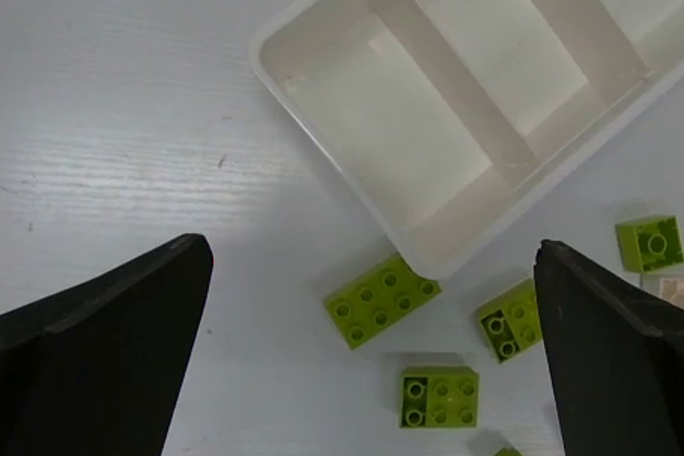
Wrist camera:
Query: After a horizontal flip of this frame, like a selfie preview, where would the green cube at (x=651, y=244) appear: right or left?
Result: left
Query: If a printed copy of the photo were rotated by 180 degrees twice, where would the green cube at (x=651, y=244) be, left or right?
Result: right
